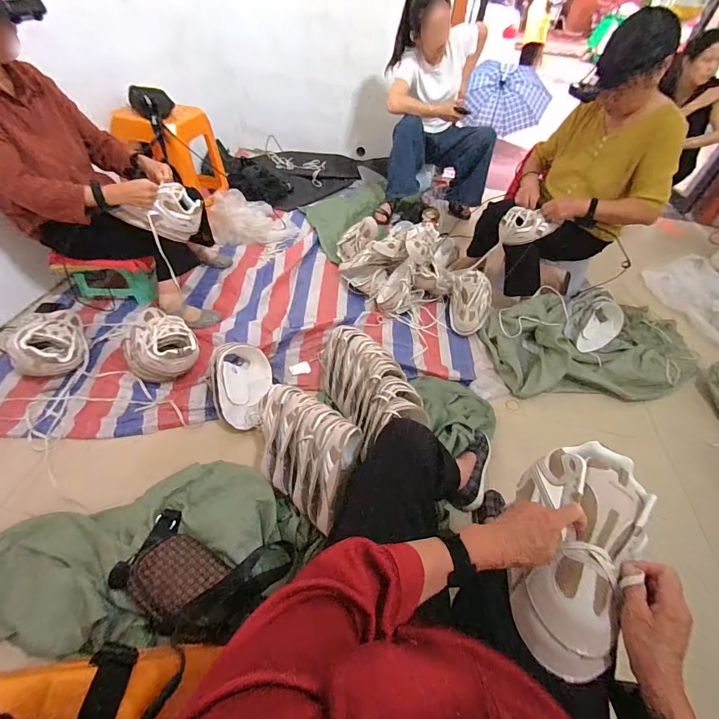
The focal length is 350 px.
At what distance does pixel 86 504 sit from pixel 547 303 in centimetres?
174.5

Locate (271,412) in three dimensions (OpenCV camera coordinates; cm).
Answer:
(-24.2, 14.5, 96.2)

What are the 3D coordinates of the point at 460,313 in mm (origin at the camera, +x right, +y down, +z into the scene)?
(427, -193, 1490)

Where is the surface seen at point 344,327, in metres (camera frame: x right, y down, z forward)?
(-0.053, -0.111, 1.220)

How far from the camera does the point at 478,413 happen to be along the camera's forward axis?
3.683ft

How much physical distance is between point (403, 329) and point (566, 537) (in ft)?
3.394

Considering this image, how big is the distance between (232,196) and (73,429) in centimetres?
121.9

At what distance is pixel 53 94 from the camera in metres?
1.120

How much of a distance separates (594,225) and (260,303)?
133.6 cm

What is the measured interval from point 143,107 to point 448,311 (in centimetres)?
166.1

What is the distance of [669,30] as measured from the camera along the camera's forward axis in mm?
1015

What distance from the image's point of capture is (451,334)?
1.470 m

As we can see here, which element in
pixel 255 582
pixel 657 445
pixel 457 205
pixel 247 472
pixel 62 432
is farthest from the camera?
pixel 457 205

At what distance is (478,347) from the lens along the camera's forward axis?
4.665 ft

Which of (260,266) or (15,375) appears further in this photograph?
(260,266)

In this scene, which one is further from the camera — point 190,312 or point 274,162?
point 274,162

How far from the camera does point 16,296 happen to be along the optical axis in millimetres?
1468

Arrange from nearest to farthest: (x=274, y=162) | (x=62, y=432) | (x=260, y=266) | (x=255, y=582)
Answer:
(x=255, y=582) → (x=62, y=432) → (x=260, y=266) → (x=274, y=162)

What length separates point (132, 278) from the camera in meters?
1.418

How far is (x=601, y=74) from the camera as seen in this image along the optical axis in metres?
1.158

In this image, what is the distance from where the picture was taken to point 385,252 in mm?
1493

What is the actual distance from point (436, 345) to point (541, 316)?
0.513 meters
